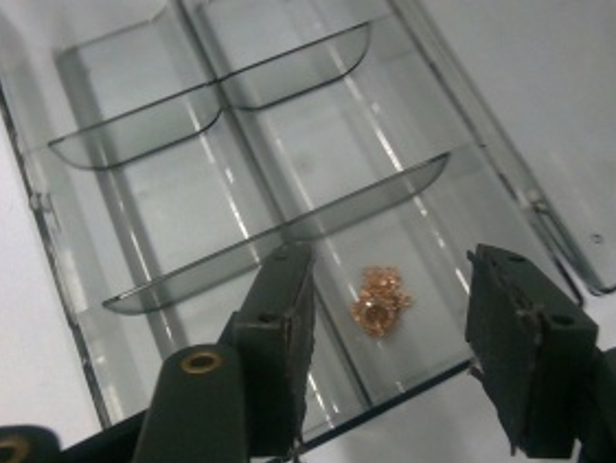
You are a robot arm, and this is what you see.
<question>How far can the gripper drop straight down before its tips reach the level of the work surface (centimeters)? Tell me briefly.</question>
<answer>The drop is 5.5 cm.</answer>
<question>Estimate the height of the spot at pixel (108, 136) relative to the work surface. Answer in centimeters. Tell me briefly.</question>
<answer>Its height is 1.8 cm.</answer>
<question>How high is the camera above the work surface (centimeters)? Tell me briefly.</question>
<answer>The camera is at 16.5 cm.</answer>
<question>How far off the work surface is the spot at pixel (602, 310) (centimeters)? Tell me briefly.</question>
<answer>Its height is 0.0 cm.</answer>
